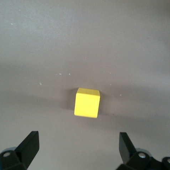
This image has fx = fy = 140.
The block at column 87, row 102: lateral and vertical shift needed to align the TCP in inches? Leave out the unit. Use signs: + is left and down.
[-0.3, -0.4]
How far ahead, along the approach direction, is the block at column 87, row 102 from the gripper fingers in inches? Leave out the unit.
5.0
